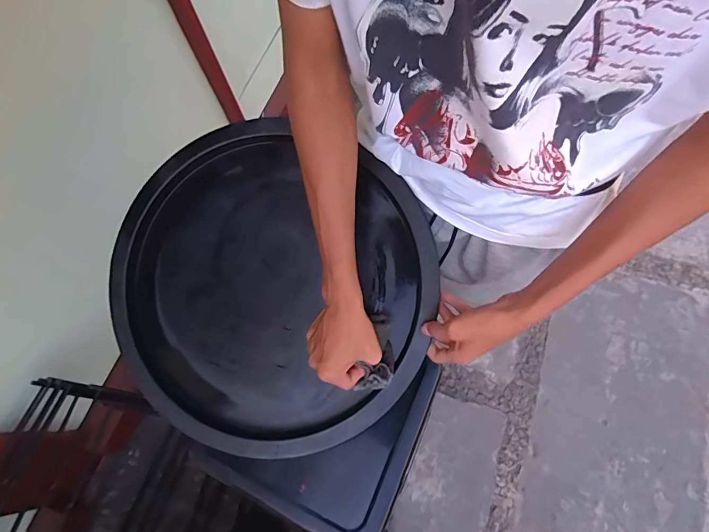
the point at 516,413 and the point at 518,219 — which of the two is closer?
the point at 518,219

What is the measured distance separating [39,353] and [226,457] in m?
0.764

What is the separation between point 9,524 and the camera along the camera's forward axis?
0.856 metres

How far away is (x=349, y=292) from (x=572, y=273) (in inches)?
9.12

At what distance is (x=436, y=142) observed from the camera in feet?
1.261

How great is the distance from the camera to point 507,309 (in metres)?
0.416

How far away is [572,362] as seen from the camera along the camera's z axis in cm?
125.7

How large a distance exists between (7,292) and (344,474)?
2.925ft

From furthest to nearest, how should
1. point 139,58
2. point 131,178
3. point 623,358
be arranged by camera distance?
point 623,358 → point 131,178 → point 139,58

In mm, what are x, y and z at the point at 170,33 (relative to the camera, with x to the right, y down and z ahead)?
(-519, -656, 1081)

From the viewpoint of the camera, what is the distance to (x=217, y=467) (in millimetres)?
533

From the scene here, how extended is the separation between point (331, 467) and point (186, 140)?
114.3cm

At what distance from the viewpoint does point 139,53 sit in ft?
3.286

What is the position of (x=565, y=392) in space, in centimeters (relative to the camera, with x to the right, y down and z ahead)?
(67.3, 40.4, 122.8)

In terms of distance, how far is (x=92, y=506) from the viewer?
116.4 cm

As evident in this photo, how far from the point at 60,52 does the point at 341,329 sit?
0.874 metres

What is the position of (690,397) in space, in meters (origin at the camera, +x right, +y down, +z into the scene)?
(1.057, 0.412, 1.208)

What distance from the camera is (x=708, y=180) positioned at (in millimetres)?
317

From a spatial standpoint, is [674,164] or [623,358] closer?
[674,164]

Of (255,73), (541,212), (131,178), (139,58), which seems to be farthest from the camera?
(255,73)

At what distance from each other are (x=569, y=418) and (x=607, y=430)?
0.353ft

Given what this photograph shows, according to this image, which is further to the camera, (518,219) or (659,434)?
(659,434)

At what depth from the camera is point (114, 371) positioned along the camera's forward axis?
3.835 ft
